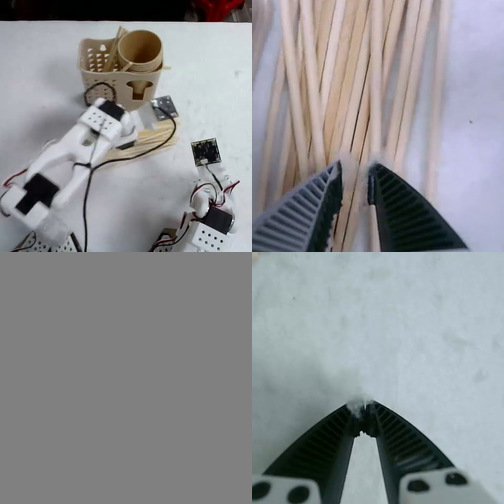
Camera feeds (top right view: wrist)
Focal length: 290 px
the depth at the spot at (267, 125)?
152 mm
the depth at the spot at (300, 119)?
146 mm
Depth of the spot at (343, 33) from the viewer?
135 mm
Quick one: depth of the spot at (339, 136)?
149 mm
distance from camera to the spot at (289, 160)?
156 mm
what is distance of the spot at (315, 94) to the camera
141 mm
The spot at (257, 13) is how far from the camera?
131 mm
